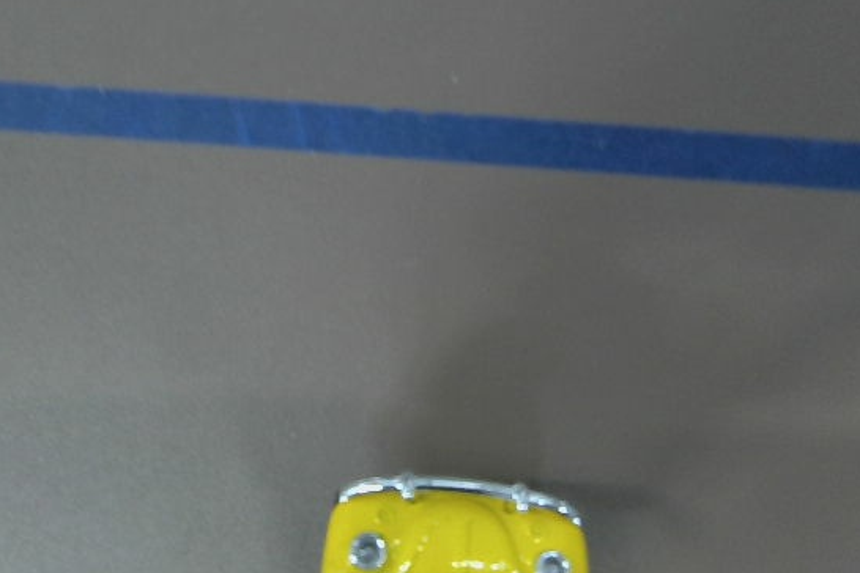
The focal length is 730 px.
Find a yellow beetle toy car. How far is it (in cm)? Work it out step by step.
Pixel: (415, 537)
Opposite edges: (326, 536), (583, 536)
Span in the image = 583 - 326 = 257 px
Real span ≈ 4.6 cm
Distance from the camera = focal length · real span / span in the image = 730 · 4.6 / 257 = 13.1 cm
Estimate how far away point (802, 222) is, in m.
0.150
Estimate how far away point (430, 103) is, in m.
0.147
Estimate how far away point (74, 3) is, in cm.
14.4
